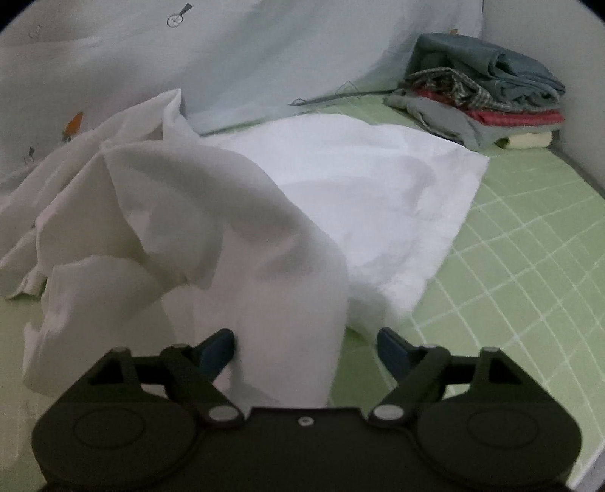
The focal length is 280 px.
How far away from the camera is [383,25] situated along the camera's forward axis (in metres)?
0.380

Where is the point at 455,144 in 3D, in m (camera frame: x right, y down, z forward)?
(0.197, -0.159, 0.320)

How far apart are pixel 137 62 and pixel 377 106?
1.400 feet

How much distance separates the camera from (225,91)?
1.316ft

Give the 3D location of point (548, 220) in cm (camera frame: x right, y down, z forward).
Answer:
(29.0, -5.0, 24.6)

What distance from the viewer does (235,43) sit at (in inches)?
13.67

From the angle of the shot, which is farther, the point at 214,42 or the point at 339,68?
the point at 339,68

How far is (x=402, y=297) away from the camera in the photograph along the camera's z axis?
18.8cm

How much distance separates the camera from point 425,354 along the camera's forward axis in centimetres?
8.9

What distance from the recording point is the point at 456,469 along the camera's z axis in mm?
35

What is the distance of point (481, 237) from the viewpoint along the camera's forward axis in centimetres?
23.2

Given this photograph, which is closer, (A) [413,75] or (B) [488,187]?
(B) [488,187]

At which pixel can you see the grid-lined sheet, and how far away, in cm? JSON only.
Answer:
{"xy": [529, 265], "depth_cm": 20.7}

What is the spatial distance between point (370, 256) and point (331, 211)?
2.34 inches

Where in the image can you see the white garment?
[234,227]

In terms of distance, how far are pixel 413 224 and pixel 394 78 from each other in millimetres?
428

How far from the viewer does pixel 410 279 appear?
19.9 centimetres

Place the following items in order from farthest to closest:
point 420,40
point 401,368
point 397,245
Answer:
point 420,40 → point 397,245 → point 401,368

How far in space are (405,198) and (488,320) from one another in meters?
0.141
